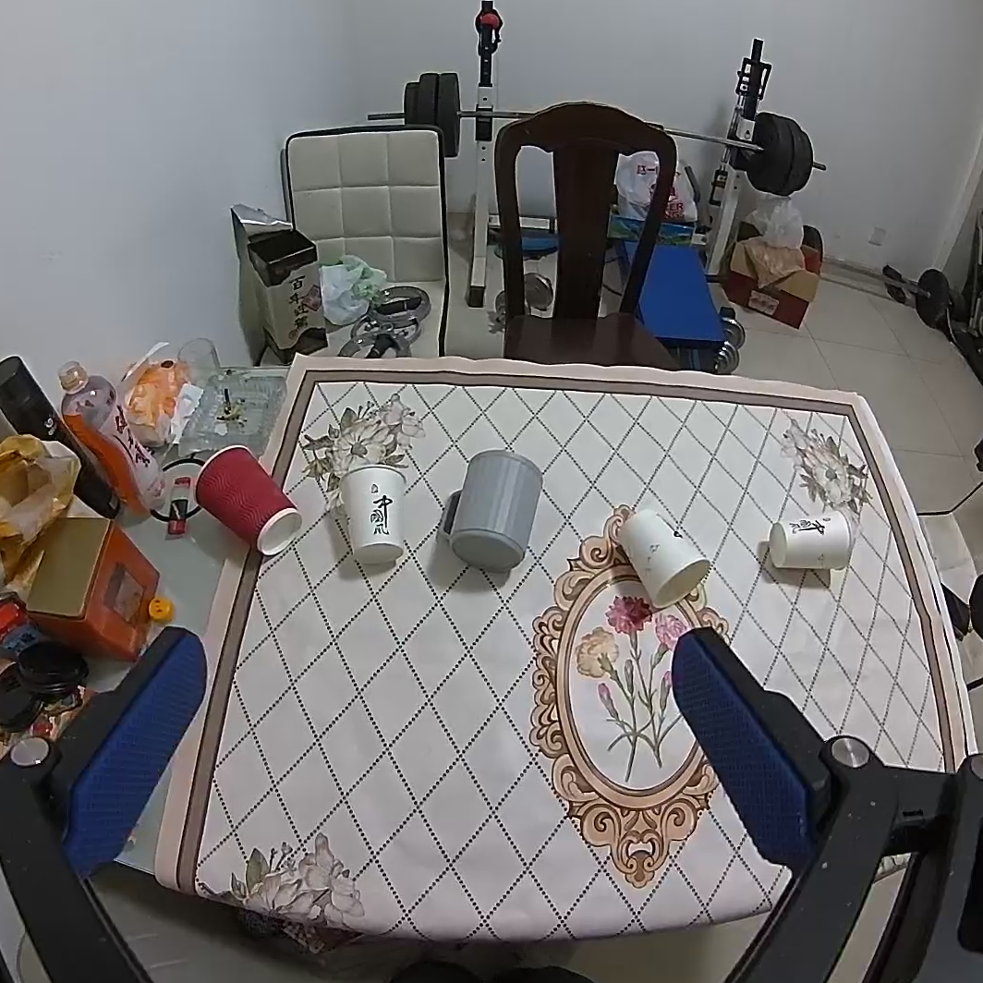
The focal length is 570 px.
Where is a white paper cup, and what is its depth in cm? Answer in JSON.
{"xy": [375, 513], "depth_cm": 57.6}
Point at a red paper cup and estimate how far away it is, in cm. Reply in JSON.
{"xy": [244, 501], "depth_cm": 58.1}
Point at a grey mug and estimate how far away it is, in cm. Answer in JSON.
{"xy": [494, 508], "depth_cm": 55.4}
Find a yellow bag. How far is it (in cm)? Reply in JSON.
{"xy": [6, 504], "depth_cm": 46.9}
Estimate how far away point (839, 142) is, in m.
1.76
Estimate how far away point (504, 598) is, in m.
0.58
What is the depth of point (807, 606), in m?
0.54
